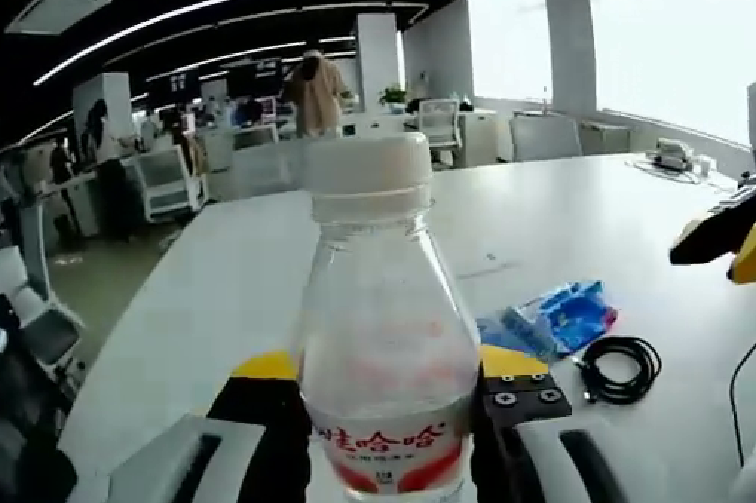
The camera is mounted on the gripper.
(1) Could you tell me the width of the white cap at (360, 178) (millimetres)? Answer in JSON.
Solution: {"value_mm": 18}
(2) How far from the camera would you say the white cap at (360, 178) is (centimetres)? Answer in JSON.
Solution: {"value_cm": 6.8}
